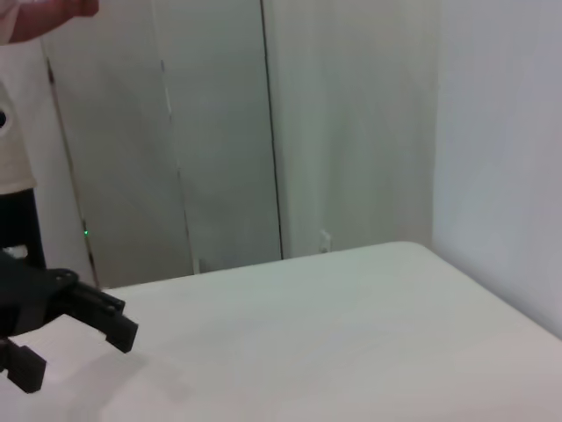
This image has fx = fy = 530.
Operator: From this vantage point, how far off is the point at [477, 91]?
A: 30.4 centimetres
B: 15.5 centimetres
C: 59.3 centimetres
D: 115.9 centimetres
Robot: C: 59.3 centimetres
Operator: From this vantage point, how far off is the point at [121, 404]?
A: 83.6 centimetres
B: 45.9 centimetres
Robot: B: 45.9 centimetres
Operator: From this vantage point, how far off is the point at [384, 118]?
A: 411.6 centimetres
B: 830.6 centimetres
C: 204.0 centimetres
D: 101.1 centimetres
Robot: D: 101.1 centimetres
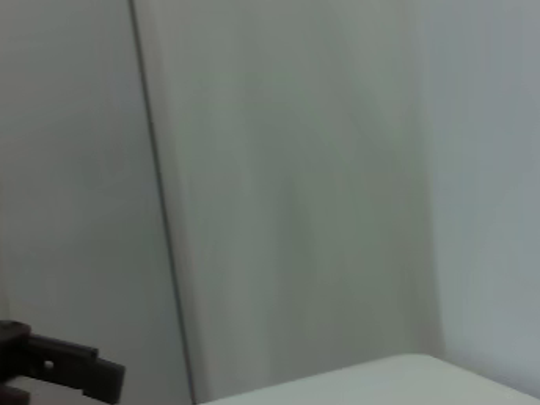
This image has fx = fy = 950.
Operator: From this vantage point, how far off is the point at [534, 383]?
A: 53.6 centimetres
B: 37.5 centimetres
C: 76.7 centimetres
D: 109.6 centimetres
Robot: C: 76.7 centimetres
Operator: From this vantage point, how far off is the point at [432, 234]?
A: 87.7 centimetres
B: 167.9 centimetres
C: 321.6 centimetres
Robot: A: 87.7 centimetres
Operator: From this vantage point, how far off is the point at [256, 164]?
A: 149.3 centimetres
B: 253.8 centimetres
Robot: A: 149.3 centimetres
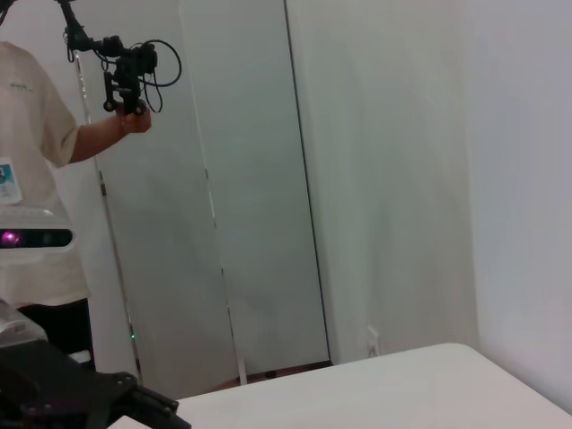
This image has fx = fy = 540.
Operator: From this vantage point, how far off is the point at [437, 367]?
A: 36.1 centimetres
B: 71.8 centimetres
C: 18.1 centimetres
Robot: B: 71.8 centimetres
Operator: From this vantage point, how far off is the point at [444, 133]?
A: 137.9 centimetres
B: 203.3 centimetres
C: 299.7 centimetres
D: 93.6 centimetres
Robot: D: 93.6 centimetres
Operator: From this vantage point, how far off is the point at [560, 302]?
A: 115.8 centimetres
B: 464.3 centimetres
C: 231.8 centimetres
D: 57.8 centimetres
Robot: D: 57.8 centimetres
